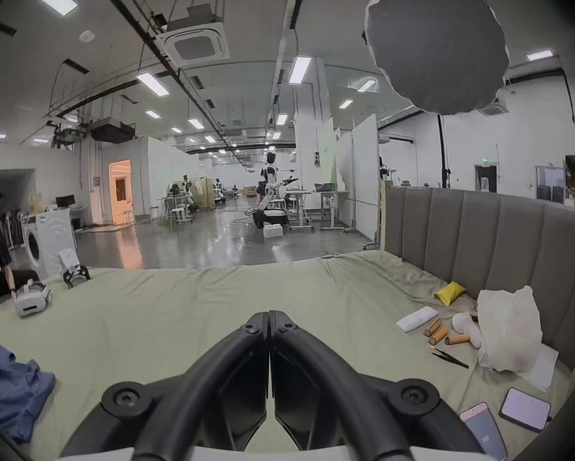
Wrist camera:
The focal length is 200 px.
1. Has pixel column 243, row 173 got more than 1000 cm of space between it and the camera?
no
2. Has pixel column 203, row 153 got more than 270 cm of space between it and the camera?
yes
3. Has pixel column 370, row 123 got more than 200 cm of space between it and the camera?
yes
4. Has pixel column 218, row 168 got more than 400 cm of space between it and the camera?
yes
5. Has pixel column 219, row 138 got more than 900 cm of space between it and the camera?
no
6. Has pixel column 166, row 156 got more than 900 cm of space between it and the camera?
no
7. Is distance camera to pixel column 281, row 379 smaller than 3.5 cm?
no
